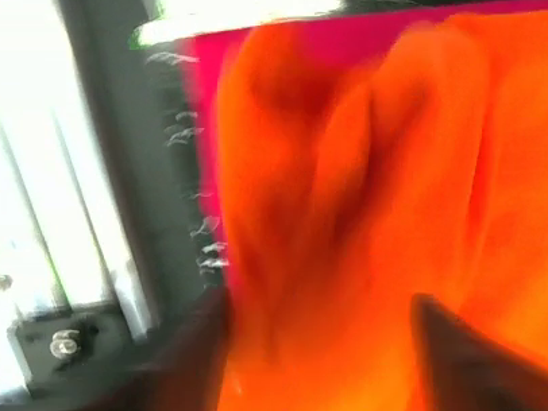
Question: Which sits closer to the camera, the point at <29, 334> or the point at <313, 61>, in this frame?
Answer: the point at <313, 61>

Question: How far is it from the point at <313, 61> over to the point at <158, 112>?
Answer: around 99 mm

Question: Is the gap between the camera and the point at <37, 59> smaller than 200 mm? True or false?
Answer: false

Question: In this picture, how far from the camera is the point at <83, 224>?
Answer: around 301 mm

